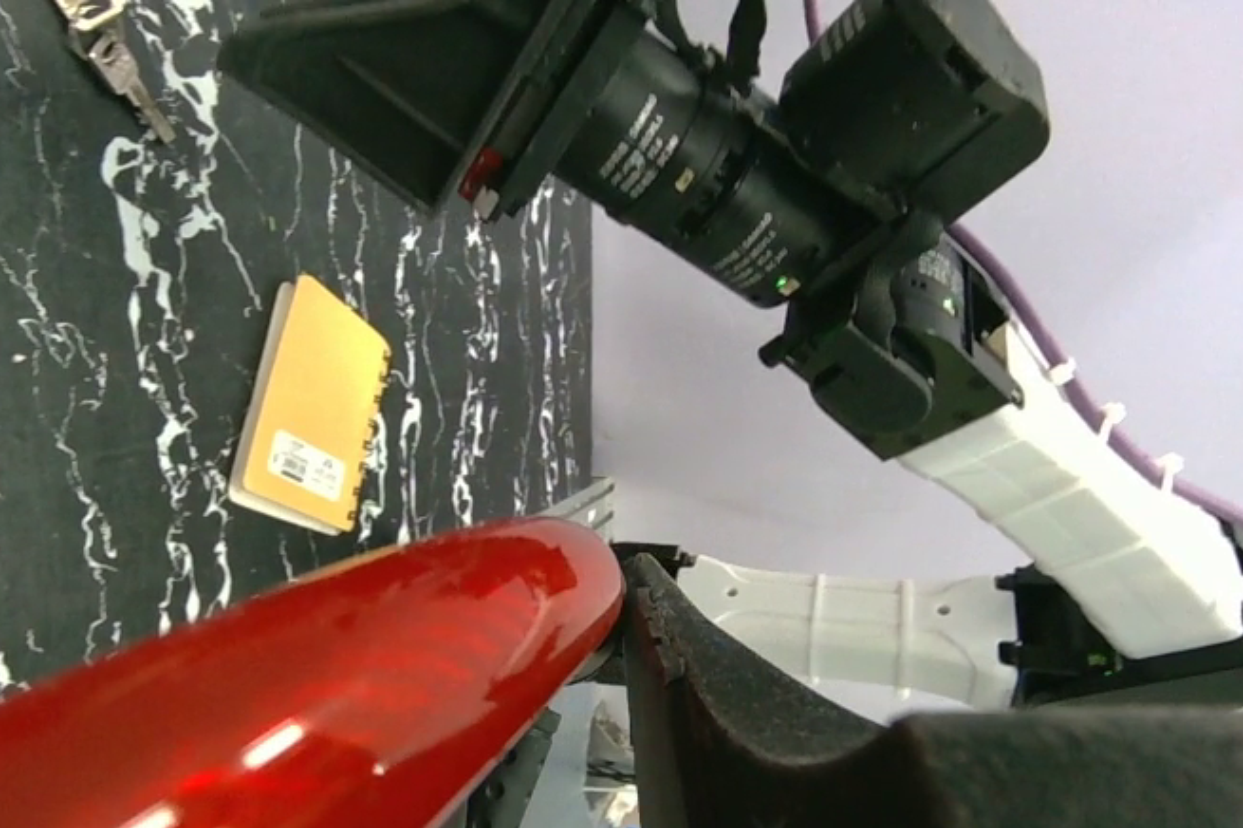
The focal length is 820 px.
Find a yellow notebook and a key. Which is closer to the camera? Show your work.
Yellow notebook: at (325, 361), depth ≈ 39.3 cm
Key: at (112, 57), depth ≈ 28.2 cm
Depths: 28.2 < 39.3
Closer to the camera: key
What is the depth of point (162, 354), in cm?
31.3
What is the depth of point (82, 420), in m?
0.283
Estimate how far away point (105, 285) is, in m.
0.288
